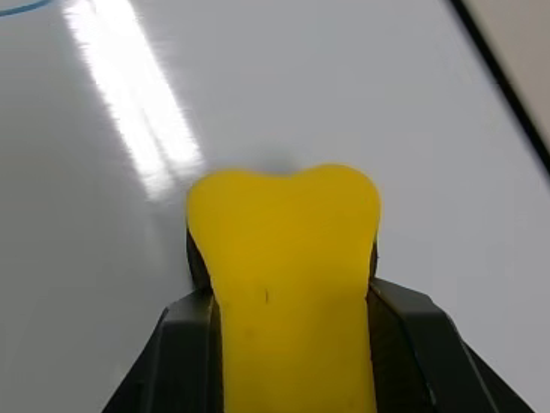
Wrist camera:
**Question:** How far back from the lens is the yellow eraser at <292, 386>, in millimeters? Just the number.
**Answer:** 83

**Question:** How long would a straight line from point <462, 373> to the yellow eraser at <292, 386> be, in millimeters? Just the number.
**Answer:** 25

**Question:** What's the range from the camera to point <199, 299>, in millimeters? Just the number.
**Answer:** 88

